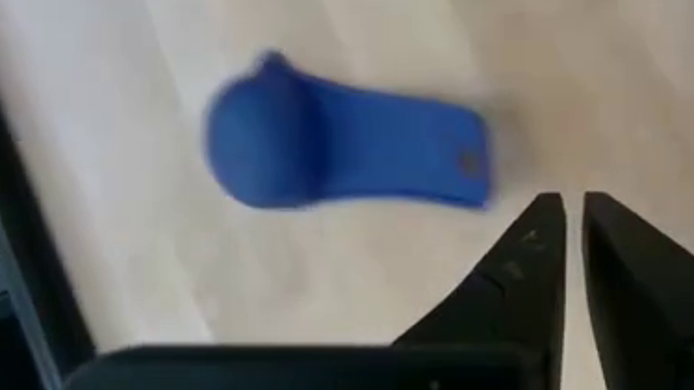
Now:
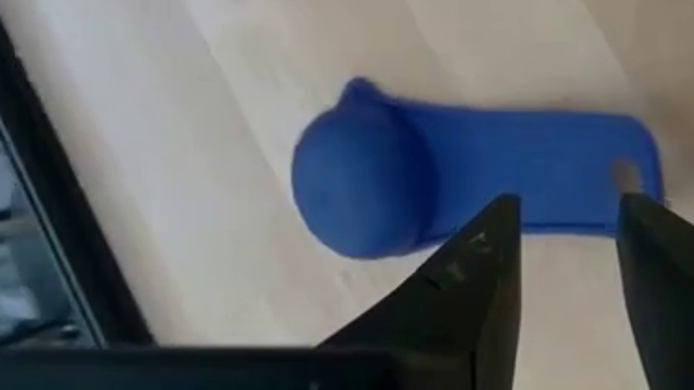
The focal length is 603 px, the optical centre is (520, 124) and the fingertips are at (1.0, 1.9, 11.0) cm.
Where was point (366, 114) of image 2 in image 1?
[278, 85]
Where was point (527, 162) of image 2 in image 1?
[403, 140]
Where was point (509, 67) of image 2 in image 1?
[391, 57]
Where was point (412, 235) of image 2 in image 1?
[303, 192]
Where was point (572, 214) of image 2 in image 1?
[434, 186]
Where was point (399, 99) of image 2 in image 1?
[303, 74]
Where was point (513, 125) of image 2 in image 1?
[387, 106]
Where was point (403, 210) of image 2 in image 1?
[300, 172]
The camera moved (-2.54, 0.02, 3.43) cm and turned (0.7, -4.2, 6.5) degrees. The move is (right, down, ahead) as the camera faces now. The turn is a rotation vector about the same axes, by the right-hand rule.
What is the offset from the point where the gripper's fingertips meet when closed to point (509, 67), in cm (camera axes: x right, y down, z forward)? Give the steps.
Match in image 1: (391, 57)
Lens distortion: small
With the camera's turn undone = (391, 57) rotated by (-0.7, 4.2, -6.5) degrees = (430, 78)
Disparity in x = 430 − 509 = -79 px
Pixels from centre = 430 − 520 = -90 px
Depth = (focal length × move right − pixels from centre × move ahead) ÷ disparity = (603 × (-2.54) − (-90) × 3.43) ÷ (-79) = (-1531.62 − (-308.7)) ÷ (-79) = -1222.92 ÷ (-79) = 15.5 cm
Right of the camera = (x − centre x) × depth ÷ focal length = (509 − 520) × 15.5 ÷ 603 = -0.3 cm
Down from the camera = (y − centre y) × depth ÷ focal length = (67 − 124) × 15.5 ÷ 603 = -1.5 cm
From the fingertips = (right, down, depth) − fingertips = (-0.3, -1.5, 15.5) − (1.0, 1.9, 11.0) = (-1.3, -3.4, 4.5) cm
Would the fingertips close on that exact spot? no
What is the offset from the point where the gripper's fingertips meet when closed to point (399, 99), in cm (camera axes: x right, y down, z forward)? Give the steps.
Match in image 1: (303, 74)
Lens distortion: small
With the camera's turn undone = (303, 74) rotated by (-0.7, 4.2, -6.5) degrees = (348, 104)
Disparity in x = 348 − 399 = -51 px
Pixels from centre = 348 − 520 = -172 px
Depth = (focal length × move right − pixels from centre × move ahead) ÷ disparity = (603 × (-2.54) − (-172) × 3.43) ÷ (-51) = (-1531.62 − (-589.96)) ÷ (-51) = -941.66 ÷ (-51) = 18.5 cm
Right of the camera = (x − centre x) × depth ÷ focal length = (399 − 520) × 18.5 ÷ 603 = -3.7 cm
Down from the camera = (y − centre y) × depth ÷ focal length = (99 − 124) × 18.5 ÷ 603 = -0.8 cm
From the fingertips = (right, down, depth) − fingertips = (-3.7, -0.8, 18.5) − (1.0, 1.9, 11.0) = (-4.7, -2.7, 7.5) cm
Would the fingertips close on that exact spot? no
